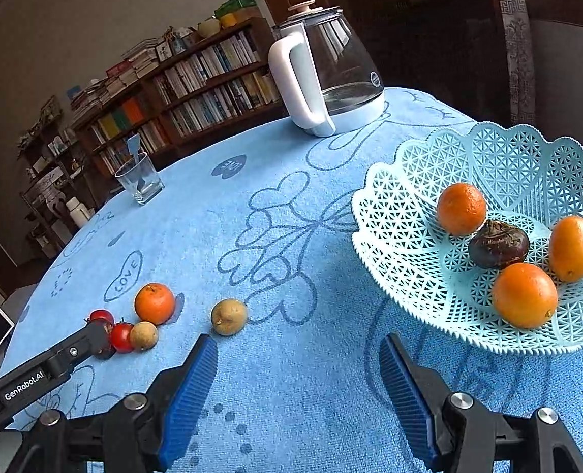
which one is more distant the point at <499, 210> or the point at <60, 101>
(A) the point at <499, 210>
(B) the point at <60, 101>
Answer: (B) the point at <60, 101>
what is distance of the light blue lattice basket near <406, 172> to the camera
(A) 24.2 in
(B) 9.4 in
(C) 15.0 in
(D) 5.8 in
Answer: (B) 9.4 in
How far is the point at <249, 82> from where the picture was taken?
(A) 64.8 in
(B) 98.8 in
Answer: (A) 64.8 in
Depth of the point at <455, 27> from the viewer?
(A) 179.5 in
(B) 102.3 in
(C) 58.3 in
(D) 33.2 in
Answer: (D) 33.2 in
Next: the point at <273, 333> or the point at <256, 142>, which is closer to the camera?
(A) the point at <273, 333>
(B) the point at <256, 142>
Answer: (A) the point at <273, 333>
